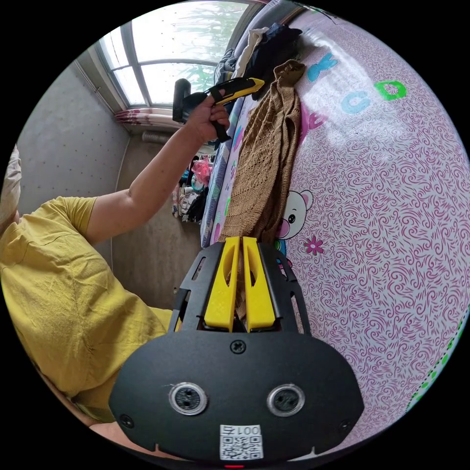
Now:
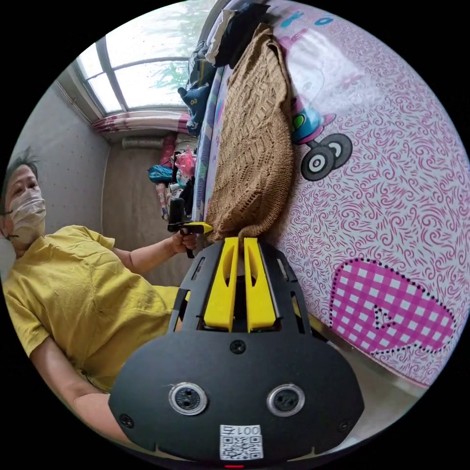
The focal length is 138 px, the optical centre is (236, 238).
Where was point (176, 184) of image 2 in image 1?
[190, 187]
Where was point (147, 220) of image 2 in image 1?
[158, 214]
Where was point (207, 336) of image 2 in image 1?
on the gripper
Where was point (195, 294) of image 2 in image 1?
on the gripper
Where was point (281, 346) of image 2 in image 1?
on the gripper
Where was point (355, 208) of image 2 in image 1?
moved
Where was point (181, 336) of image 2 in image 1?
on the gripper
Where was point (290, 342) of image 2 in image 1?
on the gripper
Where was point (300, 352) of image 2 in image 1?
on the gripper
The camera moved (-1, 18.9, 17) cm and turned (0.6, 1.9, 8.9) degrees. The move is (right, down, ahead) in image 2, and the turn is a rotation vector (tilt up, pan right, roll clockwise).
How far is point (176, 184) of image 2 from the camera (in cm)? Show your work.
Match in image 1: (190, 187)
Lens distortion: too large to triangulate
Estimated depth ≈ 209.6 cm
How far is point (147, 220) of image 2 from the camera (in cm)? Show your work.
Match in image 1: (158, 214)
Lens distortion: too large to triangulate
Estimated depth ≈ 292.5 cm
